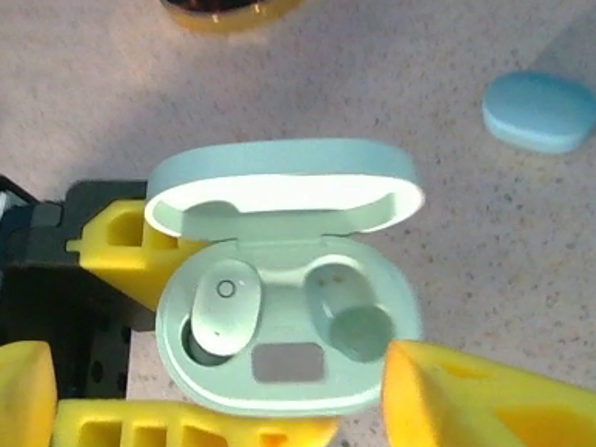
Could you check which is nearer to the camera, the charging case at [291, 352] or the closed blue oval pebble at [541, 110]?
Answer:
charging case
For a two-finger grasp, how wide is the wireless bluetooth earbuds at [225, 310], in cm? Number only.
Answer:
1.5
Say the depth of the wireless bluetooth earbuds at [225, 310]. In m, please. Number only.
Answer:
0.136
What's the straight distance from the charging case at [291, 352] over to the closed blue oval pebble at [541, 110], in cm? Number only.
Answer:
27.0
